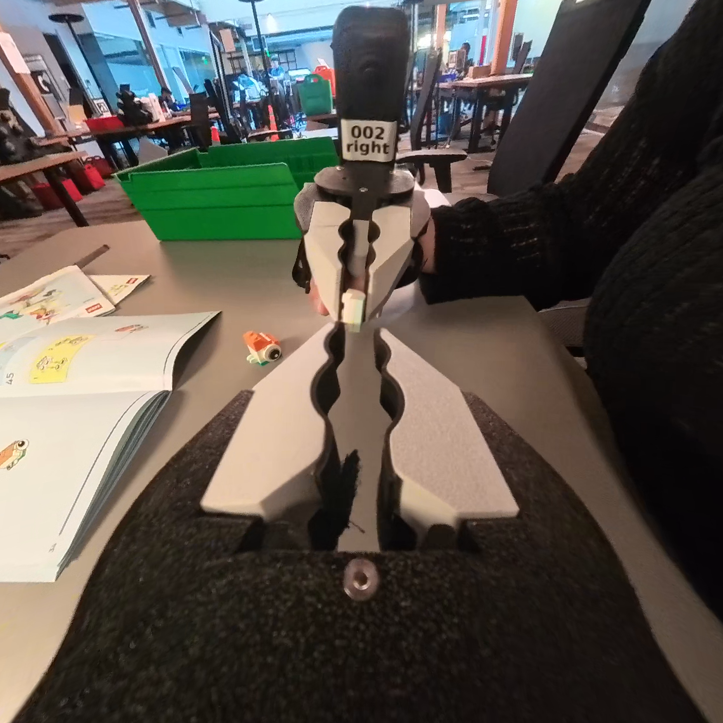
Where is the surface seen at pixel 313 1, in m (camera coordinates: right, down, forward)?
(-0.706, -5.377, 4.650)

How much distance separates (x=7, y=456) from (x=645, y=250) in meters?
0.403

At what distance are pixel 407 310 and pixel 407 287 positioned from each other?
0.045 m

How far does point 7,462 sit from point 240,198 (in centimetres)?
38.5

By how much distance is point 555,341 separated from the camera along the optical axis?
258 millimetres

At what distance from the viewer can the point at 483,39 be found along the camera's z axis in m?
4.514

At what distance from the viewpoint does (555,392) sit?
21.9 centimetres

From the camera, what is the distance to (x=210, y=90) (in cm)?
171.7

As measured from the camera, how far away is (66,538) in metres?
0.166

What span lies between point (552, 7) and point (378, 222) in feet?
20.776

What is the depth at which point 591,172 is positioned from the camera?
278mm

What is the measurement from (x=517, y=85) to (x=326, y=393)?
15.545ft

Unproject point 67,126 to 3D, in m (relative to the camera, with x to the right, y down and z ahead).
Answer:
(-4.272, -3.429, 4.500)

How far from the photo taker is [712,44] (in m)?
0.185

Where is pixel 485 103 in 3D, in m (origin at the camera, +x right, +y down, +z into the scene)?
(1.528, -3.189, 3.863)

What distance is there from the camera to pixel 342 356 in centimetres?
13.5

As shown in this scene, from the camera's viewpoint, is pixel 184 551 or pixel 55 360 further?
pixel 55 360

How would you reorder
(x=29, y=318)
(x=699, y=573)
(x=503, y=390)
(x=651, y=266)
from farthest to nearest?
(x=29, y=318), (x=503, y=390), (x=651, y=266), (x=699, y=573)

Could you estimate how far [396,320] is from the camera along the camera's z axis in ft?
0.983

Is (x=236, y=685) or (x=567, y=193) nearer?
(x=236, y=685)

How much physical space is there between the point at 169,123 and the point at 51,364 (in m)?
4.460

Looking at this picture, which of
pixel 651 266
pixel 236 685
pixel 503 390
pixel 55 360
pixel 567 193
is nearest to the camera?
pixel 236 685

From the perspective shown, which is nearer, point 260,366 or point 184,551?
point 184,551
